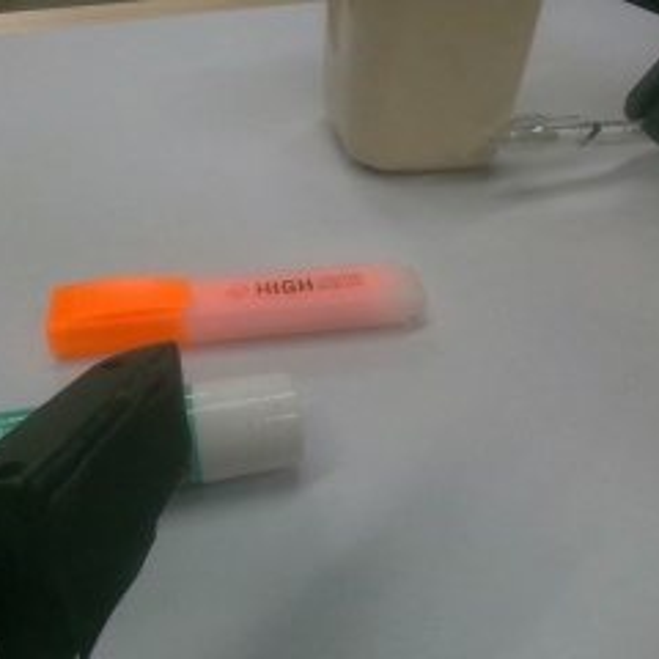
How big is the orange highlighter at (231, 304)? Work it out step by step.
Physical size ≈ 12.0 cm
Edges: (49, 322), (420, 286)
Size in pixels = √((420 - 49)² + (322 - 286)²) = 373 px
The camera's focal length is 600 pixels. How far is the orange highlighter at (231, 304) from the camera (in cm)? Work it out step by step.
Depth = focal length · physical size / size in pixels = 600 · 12.0 / 373 = 19.3 cm
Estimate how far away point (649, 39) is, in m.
0.506
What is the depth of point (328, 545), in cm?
15.4
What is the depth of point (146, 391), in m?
0.081
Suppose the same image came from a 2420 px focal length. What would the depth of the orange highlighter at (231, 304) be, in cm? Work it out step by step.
Depth = focal length · physical size / size in pixels = 2420 · 12.0 / 373 = 77.9 cm
